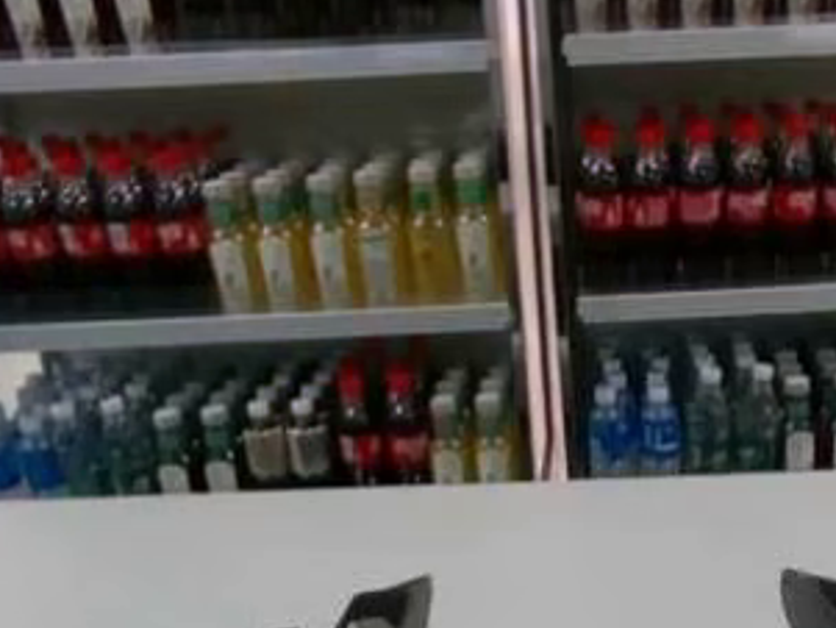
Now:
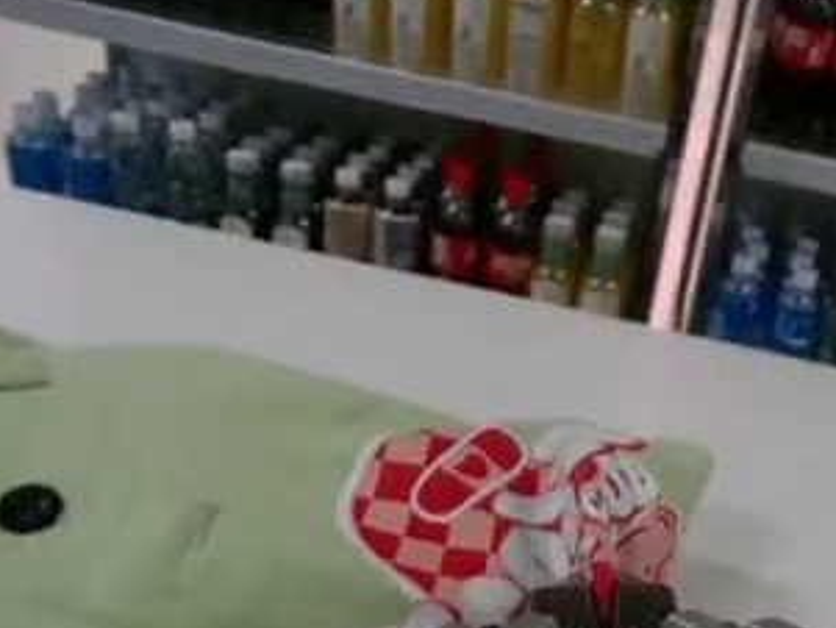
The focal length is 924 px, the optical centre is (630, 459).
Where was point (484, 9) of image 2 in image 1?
[338, 250]
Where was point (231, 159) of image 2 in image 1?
[158, 419]
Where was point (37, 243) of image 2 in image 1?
out of view
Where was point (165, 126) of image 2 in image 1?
[97, 405]
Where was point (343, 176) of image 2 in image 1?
[254, 408]
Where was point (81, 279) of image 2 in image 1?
[27, 553]
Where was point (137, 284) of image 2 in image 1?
[65, 547]
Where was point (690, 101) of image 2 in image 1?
[517, 278]
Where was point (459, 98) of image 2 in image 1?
[336, 323]
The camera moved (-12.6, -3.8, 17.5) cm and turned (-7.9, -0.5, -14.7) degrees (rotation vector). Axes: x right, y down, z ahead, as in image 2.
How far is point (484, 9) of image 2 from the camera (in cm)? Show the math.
In image 1: (338, 250)
Lens distortion: small
Without the rotation = (338, 250) rotated by (7.9, 0.5, 14.7) degrees = (415, 42)
Parallax in x = 415 − 484 = -69 px
Pixels from centre = 415 − 630 = -215 px
Depth = (focal length × move right − pixels from centre × move ahead) / parallax = (924 × (-12.6) − (-215) × 17.5) / (-69) = (-11642.4 − (-3762.5)) / (-69) = -7879.9 / (-69) = 114.2 cm
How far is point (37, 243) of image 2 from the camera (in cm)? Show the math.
In image 1: out of view, so can't triangulate
Depth ≈ 37.5 cm
